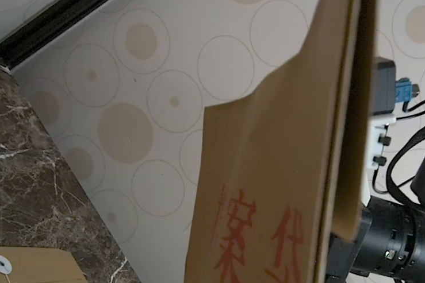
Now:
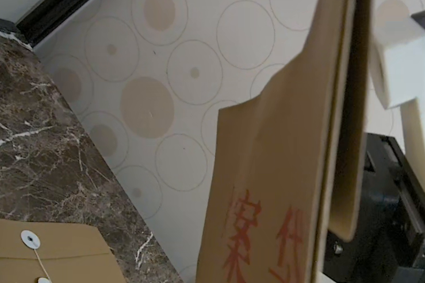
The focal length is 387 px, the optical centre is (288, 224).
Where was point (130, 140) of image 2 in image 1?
[106, 165]
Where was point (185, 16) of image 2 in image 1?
[167, 47]
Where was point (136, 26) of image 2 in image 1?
[117, 54]
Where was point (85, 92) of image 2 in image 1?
[62, 116]
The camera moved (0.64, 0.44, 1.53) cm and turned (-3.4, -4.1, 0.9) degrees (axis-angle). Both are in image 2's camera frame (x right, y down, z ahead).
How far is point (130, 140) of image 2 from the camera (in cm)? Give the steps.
Same point in image 1: (106, 165)
Lens distortion: small, but non-square pixels can throw off triangulation
Estimated depth ≈ 75.0 cm
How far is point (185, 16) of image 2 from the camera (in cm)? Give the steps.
Same point in image 1: (167, 47)
Lens distortion: small, but non-square pixels can throw off triangulation
Estimated depth ≈ 68.4 cm
